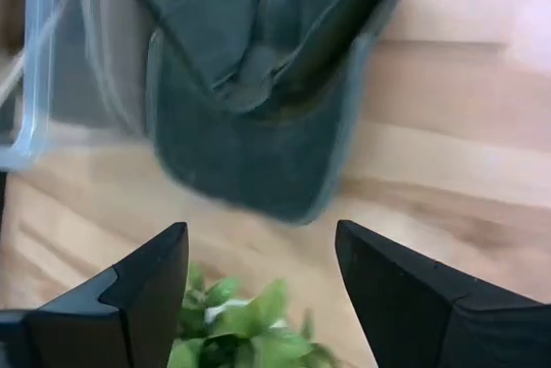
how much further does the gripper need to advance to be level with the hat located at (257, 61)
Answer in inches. Around 7.1 inches forward.
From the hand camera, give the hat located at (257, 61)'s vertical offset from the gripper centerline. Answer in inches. It's 2.1 inches up.
